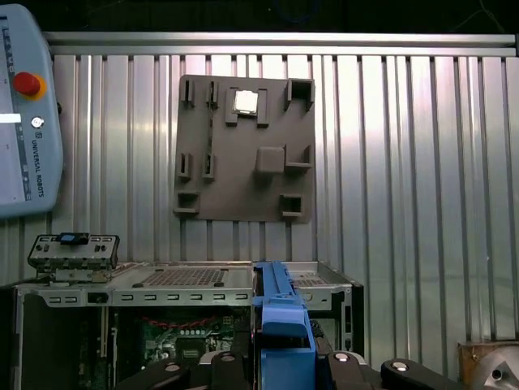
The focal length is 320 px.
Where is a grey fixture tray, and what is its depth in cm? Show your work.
Position in the image: (246, 137)
Edge pixels: (243, 220), (248, 78)
Apparent size = √((248 − 243)² + (220 − 78)²) = 142 px
Actual size ≈ 21.5 cm
Distance = focal length × actual size ÷ apparent size = 320 × 21.5 ÷ 142 = 48.5 cm
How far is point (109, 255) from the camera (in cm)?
34.4
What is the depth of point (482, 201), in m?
0.506
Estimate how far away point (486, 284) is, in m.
0.500
